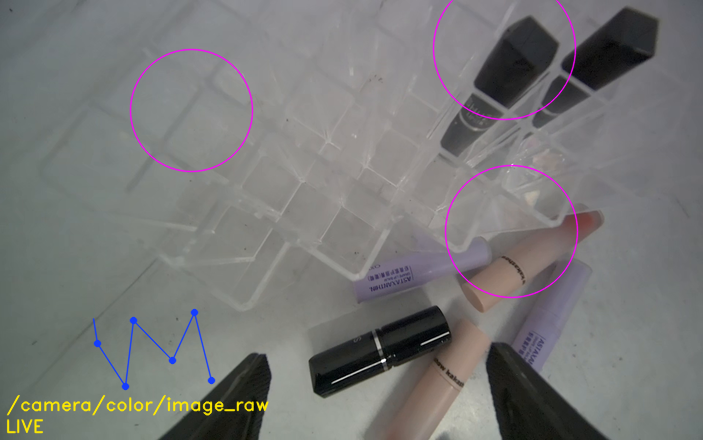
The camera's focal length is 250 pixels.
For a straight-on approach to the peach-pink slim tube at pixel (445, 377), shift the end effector 4.2 centimetres right and 3.8 centimetres down.
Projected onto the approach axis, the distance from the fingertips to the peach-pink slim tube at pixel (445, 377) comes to 1.9 centimetres.
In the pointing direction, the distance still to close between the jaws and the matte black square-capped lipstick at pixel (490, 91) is 5.3 centimetres.
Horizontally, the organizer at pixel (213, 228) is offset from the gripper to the left.
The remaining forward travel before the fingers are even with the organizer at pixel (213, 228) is 6.2 centimetres.
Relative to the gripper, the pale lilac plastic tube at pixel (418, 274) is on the right.
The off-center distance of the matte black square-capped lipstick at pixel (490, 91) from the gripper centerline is 5.3 centimetres right.
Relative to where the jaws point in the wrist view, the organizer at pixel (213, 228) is 2.1 centimetres up.
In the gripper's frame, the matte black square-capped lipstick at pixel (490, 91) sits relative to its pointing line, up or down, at 8.7 centimetres up.
